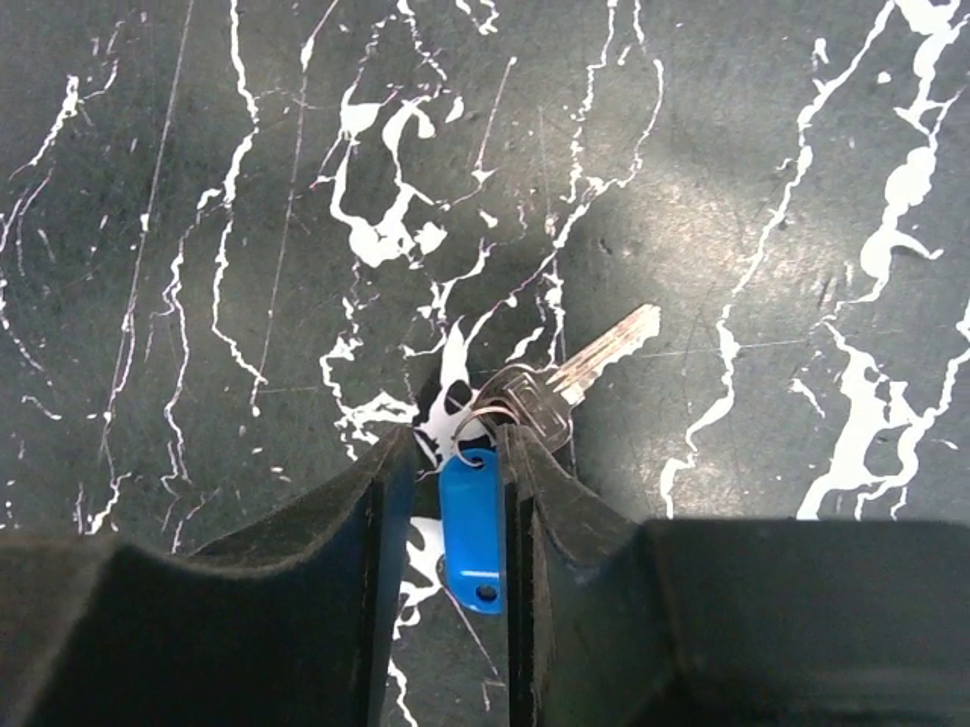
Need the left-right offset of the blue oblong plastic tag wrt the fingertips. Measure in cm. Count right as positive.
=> 0.3
